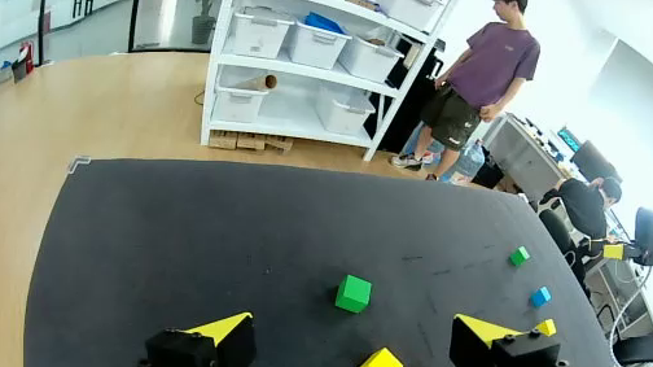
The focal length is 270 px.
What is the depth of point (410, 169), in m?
2.03
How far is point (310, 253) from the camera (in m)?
0.34
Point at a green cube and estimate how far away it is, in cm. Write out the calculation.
Pixel: (355, 291)
Edges: (348, 310), (360, 279)
Size in the image = √((360 - 348)² + (310 - 279)²) = 33 px
Real size ≈ 3.9 cm
Depth = focal length × real size / size in the image = 270 × 3.9 / 33 = 31.9 cm
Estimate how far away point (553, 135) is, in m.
2.43
